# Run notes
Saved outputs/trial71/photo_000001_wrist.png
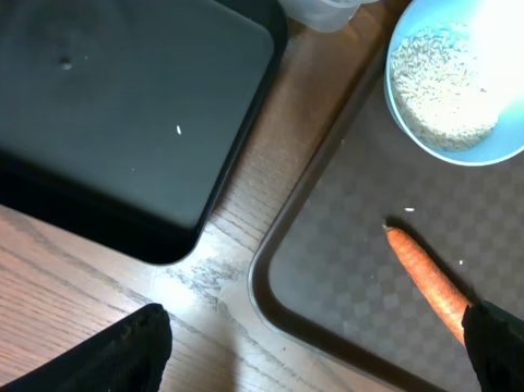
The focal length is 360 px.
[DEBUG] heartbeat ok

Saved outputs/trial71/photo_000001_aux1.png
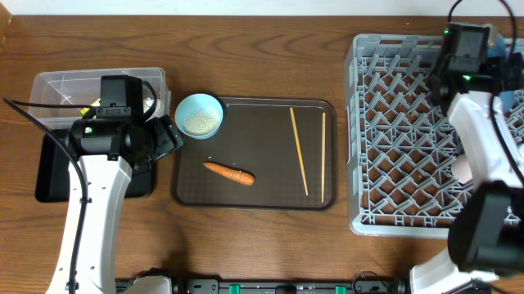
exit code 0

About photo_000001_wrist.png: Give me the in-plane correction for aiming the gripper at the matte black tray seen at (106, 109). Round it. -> Left: 15cm; up: 2cm
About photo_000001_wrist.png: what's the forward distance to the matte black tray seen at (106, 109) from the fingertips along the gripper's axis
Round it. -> 18cm
